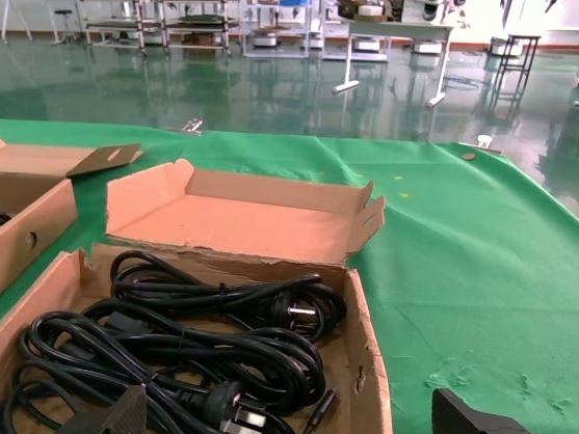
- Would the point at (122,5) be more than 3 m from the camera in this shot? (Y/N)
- Y
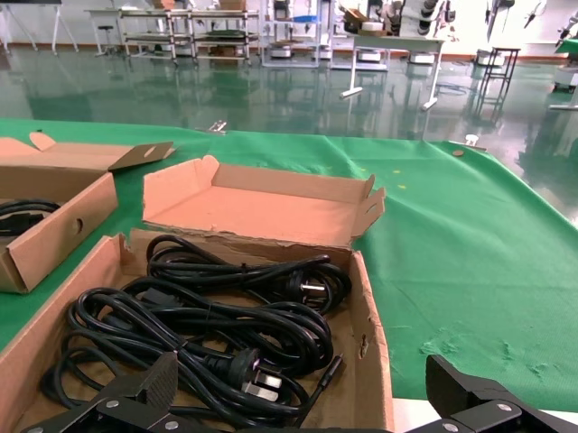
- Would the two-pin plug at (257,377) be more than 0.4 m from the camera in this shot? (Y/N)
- N
